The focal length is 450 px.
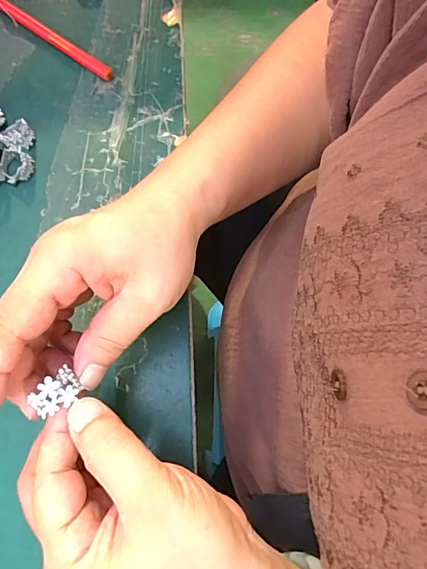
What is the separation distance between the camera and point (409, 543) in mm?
158

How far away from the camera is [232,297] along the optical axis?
14.58 inches

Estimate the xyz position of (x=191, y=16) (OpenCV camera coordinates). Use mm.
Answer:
(-61, -752, 1198)

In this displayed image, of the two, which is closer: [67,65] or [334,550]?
[334,550]

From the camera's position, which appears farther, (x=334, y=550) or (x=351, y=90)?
(x=351, y=90)

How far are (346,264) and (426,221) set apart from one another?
0.125 ft

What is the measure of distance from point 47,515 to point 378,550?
4.98 inches

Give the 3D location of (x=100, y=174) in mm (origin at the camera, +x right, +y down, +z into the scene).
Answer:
(-78, -76, 303)

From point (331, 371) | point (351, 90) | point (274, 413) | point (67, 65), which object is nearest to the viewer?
point (331, 371)

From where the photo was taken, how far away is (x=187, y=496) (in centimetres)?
18.5

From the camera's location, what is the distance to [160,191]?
0.22 m

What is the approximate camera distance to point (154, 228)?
20.5cm

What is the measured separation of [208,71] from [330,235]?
1.10 m

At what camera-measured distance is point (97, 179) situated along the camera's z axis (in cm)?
30.3

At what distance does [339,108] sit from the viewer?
26.0 cm

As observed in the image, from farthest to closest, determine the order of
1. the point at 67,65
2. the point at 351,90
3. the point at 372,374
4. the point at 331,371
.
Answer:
1. the point at 67,65
2. the point at 351,90
3. the point at 331,371
4. the point at 372,374

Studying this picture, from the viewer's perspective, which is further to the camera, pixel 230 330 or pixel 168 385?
pixel 230 330

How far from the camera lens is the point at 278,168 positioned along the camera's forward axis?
27.5 centimetres

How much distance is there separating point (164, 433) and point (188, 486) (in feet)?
0.28

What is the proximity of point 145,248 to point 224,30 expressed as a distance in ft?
3.98

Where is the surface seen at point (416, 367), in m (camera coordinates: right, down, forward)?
(0.074, 0.030, 0.167)

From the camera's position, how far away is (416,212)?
170 mm

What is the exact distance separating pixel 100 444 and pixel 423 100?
192 mm
